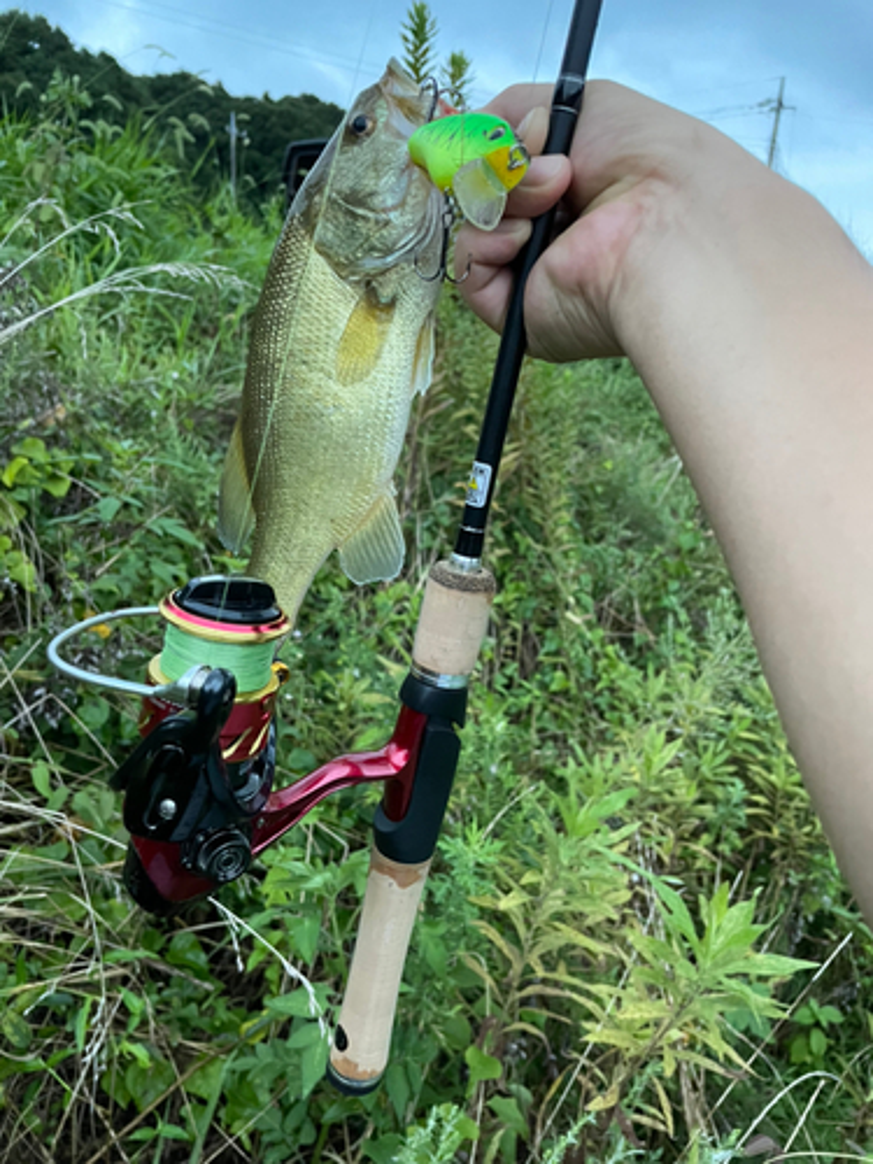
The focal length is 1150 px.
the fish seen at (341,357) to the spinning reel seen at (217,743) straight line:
0.17 metres.
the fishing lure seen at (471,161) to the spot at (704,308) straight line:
0.09 metres.
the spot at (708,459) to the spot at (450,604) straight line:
0.12 metres.
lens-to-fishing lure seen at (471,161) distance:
0.38 metres.
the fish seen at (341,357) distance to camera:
0.47 metres.
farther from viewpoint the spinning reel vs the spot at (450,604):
The spot at (450,604).
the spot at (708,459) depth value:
0.38 metres.
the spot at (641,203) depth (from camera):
0.45 metres.
